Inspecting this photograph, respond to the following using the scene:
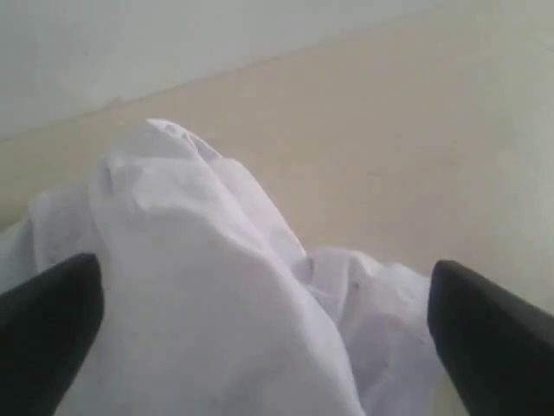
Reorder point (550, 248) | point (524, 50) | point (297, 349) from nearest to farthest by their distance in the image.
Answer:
point (297, 349)
point (550, 248)
point (524, 50)

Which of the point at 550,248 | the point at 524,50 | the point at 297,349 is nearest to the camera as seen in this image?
the point at 297,349

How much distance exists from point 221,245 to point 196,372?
0.232ft

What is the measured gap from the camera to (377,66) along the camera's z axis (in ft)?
1.747

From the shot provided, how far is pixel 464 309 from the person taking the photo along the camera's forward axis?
94 millimetres

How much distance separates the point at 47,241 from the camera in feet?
0.951

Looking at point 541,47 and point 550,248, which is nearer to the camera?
point 550,248

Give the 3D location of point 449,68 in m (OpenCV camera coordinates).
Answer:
(0.219, -0.151, 0.540)

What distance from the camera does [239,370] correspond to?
0.230 meters

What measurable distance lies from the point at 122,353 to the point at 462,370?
0.735 ft

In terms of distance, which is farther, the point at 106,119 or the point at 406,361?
the point at 106,119

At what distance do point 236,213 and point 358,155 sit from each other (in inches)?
7.63

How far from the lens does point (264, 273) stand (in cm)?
24.2

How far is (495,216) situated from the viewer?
0.389 metres

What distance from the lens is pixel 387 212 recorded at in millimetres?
382

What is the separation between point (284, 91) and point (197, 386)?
13.31 inches

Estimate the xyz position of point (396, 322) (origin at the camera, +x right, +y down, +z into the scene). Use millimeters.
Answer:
(66, 74, 236)

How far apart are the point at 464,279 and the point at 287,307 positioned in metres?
0.147

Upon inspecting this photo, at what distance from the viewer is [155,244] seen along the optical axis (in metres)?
0.257

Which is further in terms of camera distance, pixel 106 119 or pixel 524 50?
pixel 524 50

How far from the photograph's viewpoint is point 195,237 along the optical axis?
25.5cm

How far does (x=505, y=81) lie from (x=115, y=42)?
449 millimetres

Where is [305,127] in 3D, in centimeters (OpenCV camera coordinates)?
(3.2, -6.4, 45.0)
